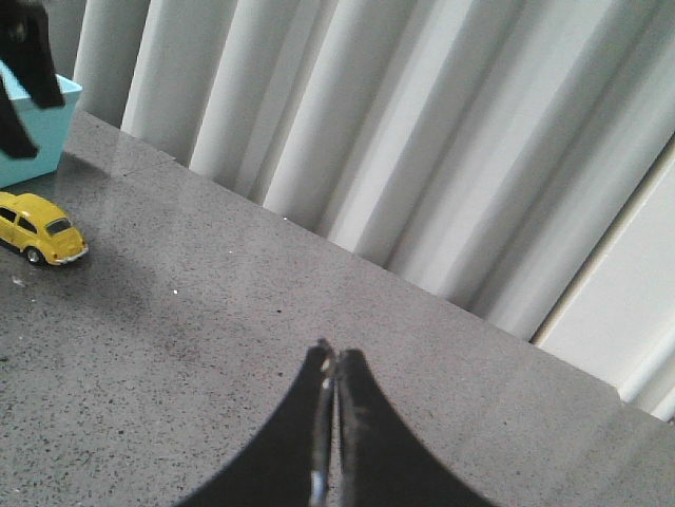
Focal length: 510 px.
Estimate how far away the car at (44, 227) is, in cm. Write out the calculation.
Real size: about 5.8 cm
Edge pixels: (44, 199), (44, 262)
Apparent size = 262 - 199 = 63 px
Depth = focal length * real size / apparent size = 510 * 5.8 / 63 = 47.0 cm
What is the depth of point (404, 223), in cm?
72.7
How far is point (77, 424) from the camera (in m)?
0.34
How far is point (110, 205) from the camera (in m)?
0.58
